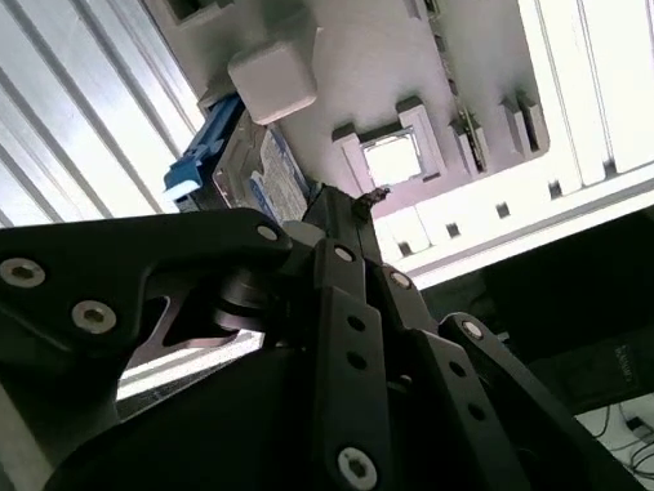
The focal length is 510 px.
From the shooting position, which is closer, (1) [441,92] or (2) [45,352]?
(2) [45,352]

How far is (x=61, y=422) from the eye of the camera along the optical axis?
0.225 ft

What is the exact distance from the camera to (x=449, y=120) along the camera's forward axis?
0.349 meters

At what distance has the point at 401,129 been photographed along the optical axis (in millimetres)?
344

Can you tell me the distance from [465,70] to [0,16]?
0.987 feet

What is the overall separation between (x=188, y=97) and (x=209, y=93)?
0.042m

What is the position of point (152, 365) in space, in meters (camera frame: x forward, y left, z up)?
(0.479, 0.167, -0.115)

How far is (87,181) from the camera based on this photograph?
1.240ft

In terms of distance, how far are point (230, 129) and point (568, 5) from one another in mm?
225

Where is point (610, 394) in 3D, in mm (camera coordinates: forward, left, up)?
(1125, -615, -325)

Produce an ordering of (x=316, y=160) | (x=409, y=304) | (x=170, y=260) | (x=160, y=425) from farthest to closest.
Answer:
1. (x=316, y=160)
2. (x=409, y=304)
3. (x=170, y=260)
4. (x=160, y=425)

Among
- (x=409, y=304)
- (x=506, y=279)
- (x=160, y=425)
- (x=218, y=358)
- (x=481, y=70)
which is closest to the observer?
(x=160, y=425)

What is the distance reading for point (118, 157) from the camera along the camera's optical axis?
36.9 cm

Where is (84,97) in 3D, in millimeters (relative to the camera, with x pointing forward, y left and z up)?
(345, 168, 103)

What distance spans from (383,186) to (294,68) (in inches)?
6.83

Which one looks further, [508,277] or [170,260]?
[508,277]

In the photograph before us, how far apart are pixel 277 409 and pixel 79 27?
1.094 ft

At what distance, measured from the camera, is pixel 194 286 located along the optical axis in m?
0.101

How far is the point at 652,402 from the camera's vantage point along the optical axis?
5.082 feet

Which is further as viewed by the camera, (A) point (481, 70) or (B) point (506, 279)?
(B) point (506, 279)

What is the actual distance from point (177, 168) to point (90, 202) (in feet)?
0.705

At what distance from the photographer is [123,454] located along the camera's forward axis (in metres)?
0.059

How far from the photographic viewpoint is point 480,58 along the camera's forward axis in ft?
1.078
